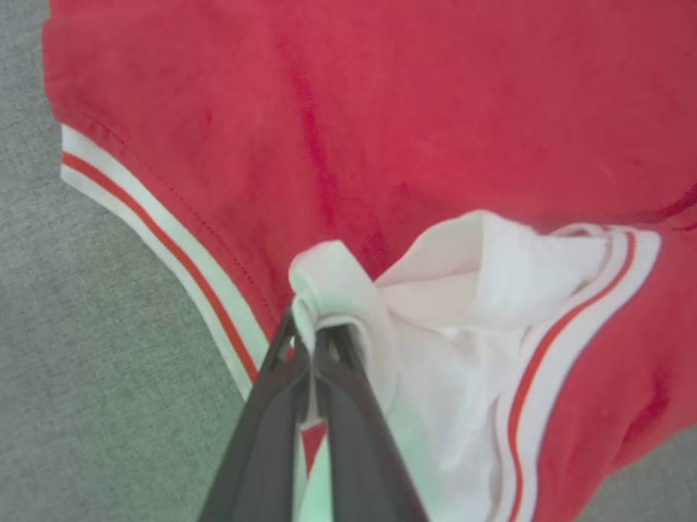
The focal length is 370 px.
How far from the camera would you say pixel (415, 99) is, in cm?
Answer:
13.2 centimetres.
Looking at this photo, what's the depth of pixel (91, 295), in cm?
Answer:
12.1 centimetres.
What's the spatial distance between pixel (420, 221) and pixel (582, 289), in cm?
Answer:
5.6 centimetres.
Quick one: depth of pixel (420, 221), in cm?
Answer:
13.2 centimetres.
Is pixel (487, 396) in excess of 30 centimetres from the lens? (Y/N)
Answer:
N.
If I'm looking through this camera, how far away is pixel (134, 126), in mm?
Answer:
120 millimetres.
